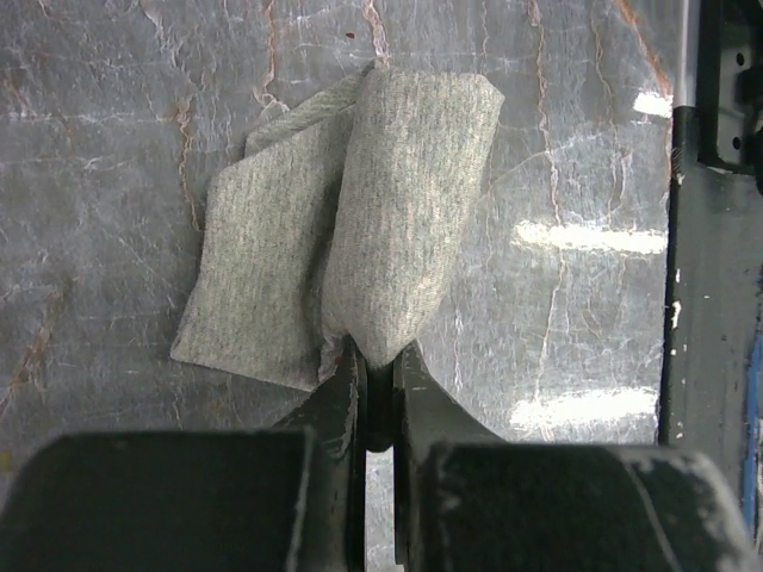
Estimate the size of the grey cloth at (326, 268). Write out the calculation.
True size ≈ 9.7 cm
Edge pixels: (298, 387), (374, 69)
Apparent size = sqrt((374 - 298)^2 + (387 - 69)^2) = 327 px
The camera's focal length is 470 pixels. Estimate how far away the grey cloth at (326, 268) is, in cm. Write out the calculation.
Depth = focal length * true size / apparent size = 470 * 9.7 / 327 = 13.9 cm
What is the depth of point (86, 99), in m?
0.13
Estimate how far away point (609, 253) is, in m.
0.20
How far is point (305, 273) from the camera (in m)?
0.15
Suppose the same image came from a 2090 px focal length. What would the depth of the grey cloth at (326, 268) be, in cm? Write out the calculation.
Depth = focal length * true size / apparent size = 2090 * 9.7 / 327 = 62.0 cm
